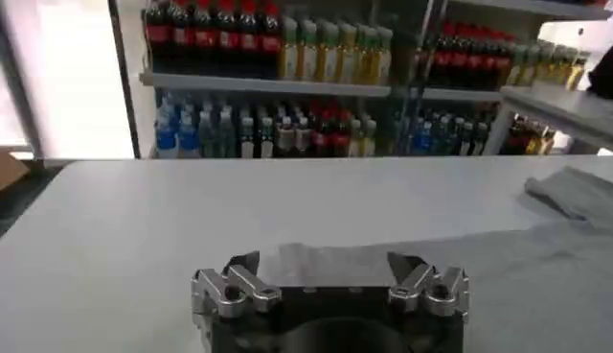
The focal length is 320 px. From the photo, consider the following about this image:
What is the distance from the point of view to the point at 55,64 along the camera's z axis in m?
1.441

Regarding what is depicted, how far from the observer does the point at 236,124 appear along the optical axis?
1.178 meters

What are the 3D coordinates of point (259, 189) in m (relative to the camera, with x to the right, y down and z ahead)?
(-0.056, 0.010, 0.365)

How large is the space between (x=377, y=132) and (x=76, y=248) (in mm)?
1239

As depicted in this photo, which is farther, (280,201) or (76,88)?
(76,88)

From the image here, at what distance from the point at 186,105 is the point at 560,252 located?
1198 mm

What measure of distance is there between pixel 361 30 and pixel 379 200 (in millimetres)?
963

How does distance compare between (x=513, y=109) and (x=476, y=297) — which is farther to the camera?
(x=513, y=109)

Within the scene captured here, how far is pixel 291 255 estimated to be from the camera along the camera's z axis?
0.277m

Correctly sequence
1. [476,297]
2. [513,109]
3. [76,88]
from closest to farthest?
[476,297] → [513,109] → [76,88]

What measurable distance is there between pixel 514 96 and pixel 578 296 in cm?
107.1

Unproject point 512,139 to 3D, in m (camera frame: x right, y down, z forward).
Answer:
(0.997, -0.199, 1.523)

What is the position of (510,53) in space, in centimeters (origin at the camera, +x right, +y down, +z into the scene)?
(85.2, -53.3, 131.2)

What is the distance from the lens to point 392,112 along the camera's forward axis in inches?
49.15

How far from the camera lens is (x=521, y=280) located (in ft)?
0.916

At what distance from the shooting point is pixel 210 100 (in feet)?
4.092

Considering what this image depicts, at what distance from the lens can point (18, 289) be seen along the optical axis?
0.718ft

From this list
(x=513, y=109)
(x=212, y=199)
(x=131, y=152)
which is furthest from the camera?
(x=131, y=152)

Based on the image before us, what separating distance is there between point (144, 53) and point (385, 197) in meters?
1.004

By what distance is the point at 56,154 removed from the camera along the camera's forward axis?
5.350 feet

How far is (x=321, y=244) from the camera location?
0.963 feet

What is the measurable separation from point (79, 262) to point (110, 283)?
38 millimetres

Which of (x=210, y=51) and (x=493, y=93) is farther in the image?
(x=493, y=93)
